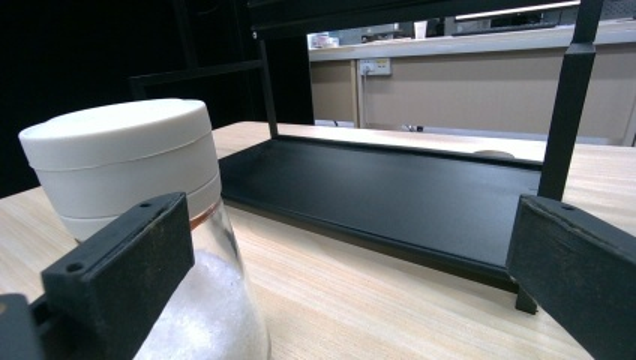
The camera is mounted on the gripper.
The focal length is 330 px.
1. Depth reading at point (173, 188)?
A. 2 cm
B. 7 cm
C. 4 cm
B
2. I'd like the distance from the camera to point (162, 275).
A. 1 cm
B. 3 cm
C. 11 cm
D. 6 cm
D
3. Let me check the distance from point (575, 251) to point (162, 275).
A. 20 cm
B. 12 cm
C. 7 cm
C
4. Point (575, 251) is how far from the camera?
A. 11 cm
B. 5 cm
B
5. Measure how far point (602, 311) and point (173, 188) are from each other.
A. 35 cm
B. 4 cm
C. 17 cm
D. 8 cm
D
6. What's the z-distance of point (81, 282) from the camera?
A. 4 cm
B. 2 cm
A
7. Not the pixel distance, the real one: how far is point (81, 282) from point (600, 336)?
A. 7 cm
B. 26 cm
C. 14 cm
A
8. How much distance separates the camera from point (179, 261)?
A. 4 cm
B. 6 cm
B
